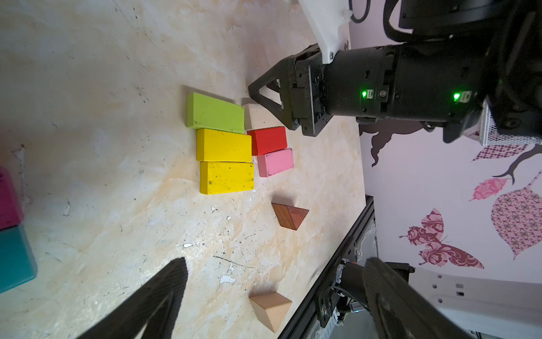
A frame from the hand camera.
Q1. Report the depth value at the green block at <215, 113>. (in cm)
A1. The camera is 18.9 cm from the green block at <215, 113>.

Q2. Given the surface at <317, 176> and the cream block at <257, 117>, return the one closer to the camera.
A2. Should be the cream block at <257, 117>.

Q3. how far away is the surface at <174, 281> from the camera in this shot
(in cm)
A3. It's roughly 9.0 cm from the lens.

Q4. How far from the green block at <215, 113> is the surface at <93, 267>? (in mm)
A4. My estimate is 145 mm.

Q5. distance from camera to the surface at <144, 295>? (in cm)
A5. I'd estimate 7.0 cm.

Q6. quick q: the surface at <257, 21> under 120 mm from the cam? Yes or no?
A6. no

